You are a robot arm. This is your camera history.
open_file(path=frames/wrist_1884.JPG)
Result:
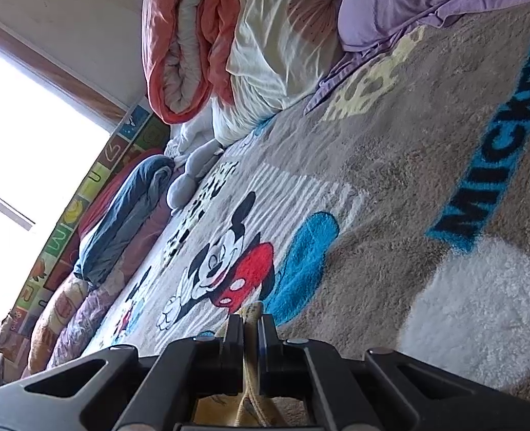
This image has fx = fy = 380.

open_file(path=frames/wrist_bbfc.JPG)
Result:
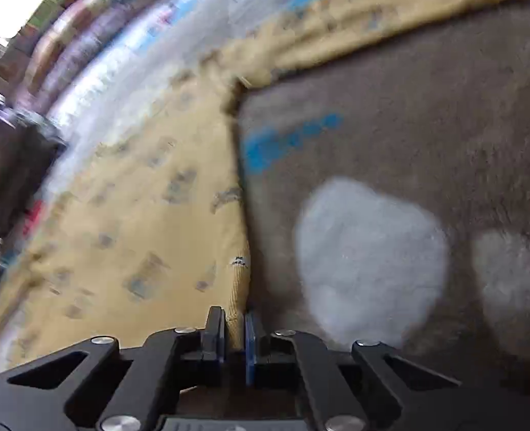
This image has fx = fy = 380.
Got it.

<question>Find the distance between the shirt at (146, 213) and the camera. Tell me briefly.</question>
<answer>Roughly 0.28 metres from the viewpoint.</answer>
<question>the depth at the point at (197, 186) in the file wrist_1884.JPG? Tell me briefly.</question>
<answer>About 1.12 metres from the camera.</answer>
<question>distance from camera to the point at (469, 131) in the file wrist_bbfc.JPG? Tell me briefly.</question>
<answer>The depth is 0.14 metres.</answer>
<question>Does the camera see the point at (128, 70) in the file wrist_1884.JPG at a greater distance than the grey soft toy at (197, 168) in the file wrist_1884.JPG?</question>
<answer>Yes</answer>
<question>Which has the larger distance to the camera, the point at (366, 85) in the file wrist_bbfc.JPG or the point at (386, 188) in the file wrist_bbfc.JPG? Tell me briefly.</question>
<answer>Probably the point at (366, 85) in the file wrist_bbfc.JPG.</answer>
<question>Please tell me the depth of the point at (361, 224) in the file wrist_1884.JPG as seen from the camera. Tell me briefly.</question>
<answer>It's 0.24 metres away.</answer>
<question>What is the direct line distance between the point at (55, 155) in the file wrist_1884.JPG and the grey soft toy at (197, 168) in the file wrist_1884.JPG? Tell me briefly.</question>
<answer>Around 1.12 metres.</answer>
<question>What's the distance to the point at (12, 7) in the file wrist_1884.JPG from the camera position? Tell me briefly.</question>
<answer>The point at (12, 7) in the file wrist_1884.JPG sits about 1.46 metres away.</answer>
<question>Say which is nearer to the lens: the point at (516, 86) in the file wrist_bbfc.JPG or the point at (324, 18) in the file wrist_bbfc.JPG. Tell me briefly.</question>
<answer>The point at (516, 86) in the file wrist_bbfc.JPG is closer.</answer>
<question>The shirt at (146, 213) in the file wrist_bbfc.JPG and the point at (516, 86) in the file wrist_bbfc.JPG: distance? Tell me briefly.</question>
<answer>About 0.25 metres apart.</answer>
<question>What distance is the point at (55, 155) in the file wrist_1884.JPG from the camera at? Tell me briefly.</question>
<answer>Roughly 1.77 metres from the viewpoint.</answer>
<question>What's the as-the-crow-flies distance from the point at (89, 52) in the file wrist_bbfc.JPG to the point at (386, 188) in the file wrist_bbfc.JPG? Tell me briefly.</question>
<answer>roughly 1.42 metres</answer>
